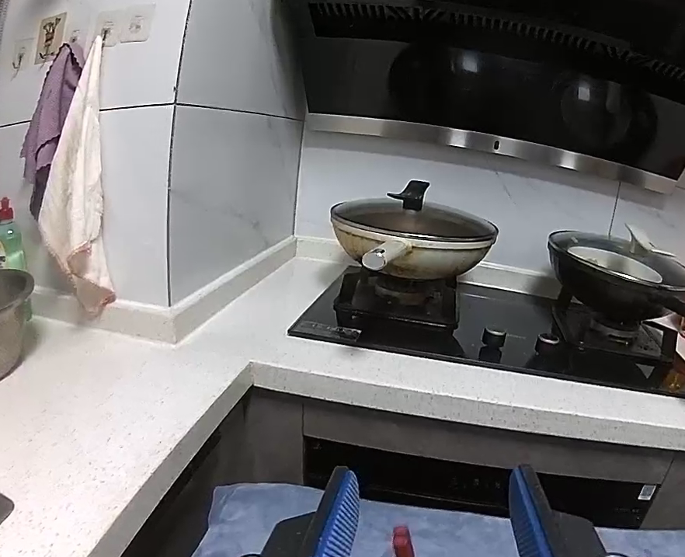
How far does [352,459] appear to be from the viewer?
706 mm

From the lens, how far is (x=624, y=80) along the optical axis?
0.798m

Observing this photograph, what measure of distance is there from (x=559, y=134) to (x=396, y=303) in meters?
0.523

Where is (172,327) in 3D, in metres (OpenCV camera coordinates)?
(-0.262, 0.066, 0.699)

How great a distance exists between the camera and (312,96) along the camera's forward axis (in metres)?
1.056

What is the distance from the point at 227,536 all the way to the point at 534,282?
3.083 ft

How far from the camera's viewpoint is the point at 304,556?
0.264ft

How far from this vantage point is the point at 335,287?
0.996 m

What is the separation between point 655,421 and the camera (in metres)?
0.571

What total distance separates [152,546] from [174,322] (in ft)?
1.137

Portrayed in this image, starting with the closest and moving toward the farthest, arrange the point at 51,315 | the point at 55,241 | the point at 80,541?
1. the point at 80,541
2. the point at 55,241
3. the point at 51,315

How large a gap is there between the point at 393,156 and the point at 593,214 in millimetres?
511

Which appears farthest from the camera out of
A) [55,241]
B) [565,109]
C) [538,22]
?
[565,109]

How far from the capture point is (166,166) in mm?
647

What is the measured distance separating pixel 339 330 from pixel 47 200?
533 millimetres

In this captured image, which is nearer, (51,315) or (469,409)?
(469,409)

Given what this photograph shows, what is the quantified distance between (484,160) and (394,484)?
0.769m

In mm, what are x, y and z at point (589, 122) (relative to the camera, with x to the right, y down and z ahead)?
(512, -359, 899)

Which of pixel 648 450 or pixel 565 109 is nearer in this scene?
pixel 648 450

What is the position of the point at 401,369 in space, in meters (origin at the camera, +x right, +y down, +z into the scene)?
(0.085, 0.132, 0.685)

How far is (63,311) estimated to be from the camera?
753 mm

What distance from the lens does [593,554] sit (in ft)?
0.227

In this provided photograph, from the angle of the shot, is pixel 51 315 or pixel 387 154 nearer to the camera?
pixel 51 315
